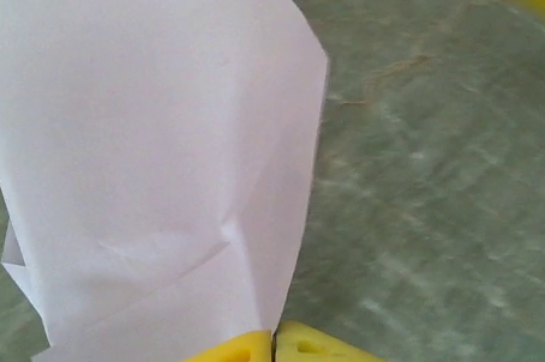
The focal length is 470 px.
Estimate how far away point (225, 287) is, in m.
0.118
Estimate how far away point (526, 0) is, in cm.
8.8
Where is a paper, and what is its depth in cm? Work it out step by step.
Position in the image: (147, 100)
Edge pixels: (8, 211), (317, 133)
Apparent span = sqrt((317 - 8)^2 + (211 - 133)^2) = 319 px
Actual span: about 8.6 cm
Distance = focal length * actual span / apparent span = 470 * 8.6 / 319 = 12.7 cm
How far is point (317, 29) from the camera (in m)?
0.158
